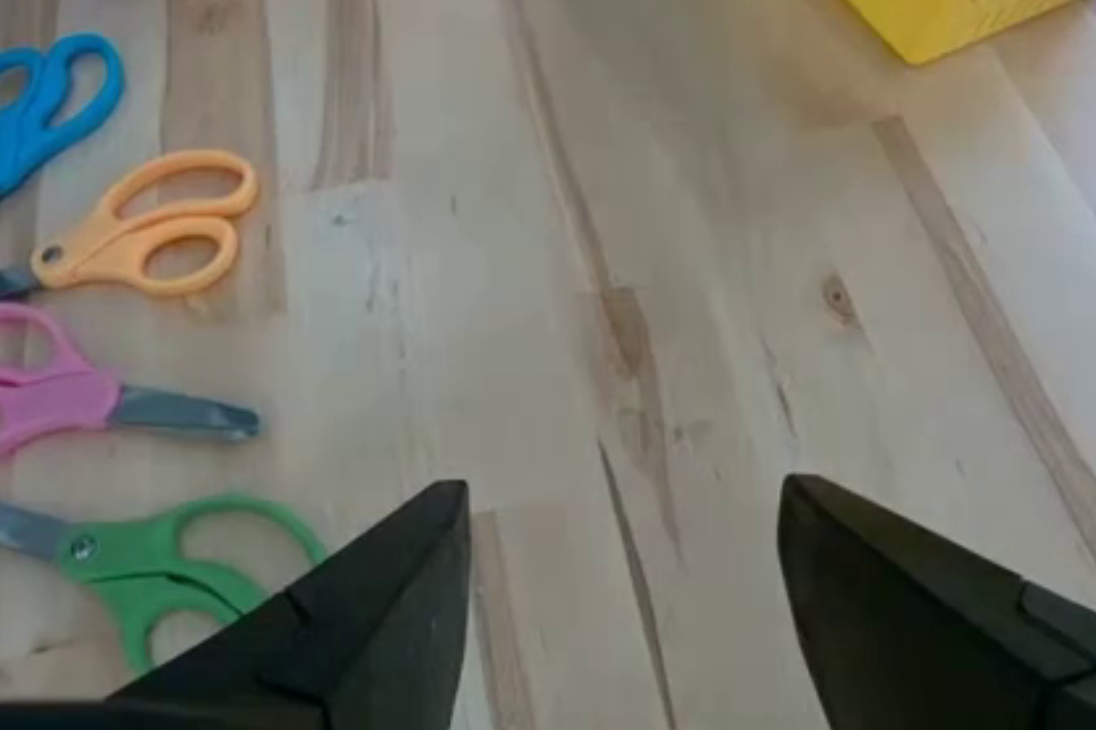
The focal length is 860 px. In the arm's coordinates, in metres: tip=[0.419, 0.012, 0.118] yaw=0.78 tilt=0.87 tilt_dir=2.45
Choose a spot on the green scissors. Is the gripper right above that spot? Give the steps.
Green scissors: pixel (119, 557)
Where the gripper would land: (658, 691)
Offset right in the image ≈ -0.147 m
Offset up in the image ≈ 0.034 m
Image right, in the arm's axes = (cos(yaw), sin(yaw)) = (cos(0.78), sin(0.78)) = (0.711, 0.703)
Image up, in the arm's axes = (-sin(yaw), cos(yaw)) = (-0.703, 0.711)
Move = offset right × image right + offset up × image up = -0.147 × (0.711, 0.703) + 0.034 × (-0.703, 0.711) = (-0.128, -0.079) m
Goal = tip + move = (0.419, 0.012) + (-0.128, -0.079) = (0.291, -0.067) m
Distance to move = √((-0.128)² + (-0.079)²) = 0.150 m
Lined up (within 0.02 m)? 0.150 ≥ 0.02, so no
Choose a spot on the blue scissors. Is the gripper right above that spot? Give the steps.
Blue scissors: pixel (19, 138)
Where the gripper would land: (658, 691)
Offset right in the image ≈ -0.221 m
Offset up in the image ≈ 0.189 m
Image right, in the arm's axes = (cos(yaw), sin(yaw)) = (cos(0.78), sin(0.78)) = (0.711, 0.703)
Image up, in the arm's axes = (-sin(yaw), cos(yaw)) = (-0.703, 0.711)
Move = offset right × image right + offset up × image up = -0.221 × (0.711, 0.703) + 0.189 × (-0.703, 0.711) = (-0.290, -0.021) m
Goal = tip + move = (0.419, 0.012) + (-0.290, -0.021) = (0.129, -0.009) m
Distance to move = √((-0.290)² + (-0.021)²) = 0.291 m
Lined up (within 0.02 m)? 0.291 ≥ 0.02, so no
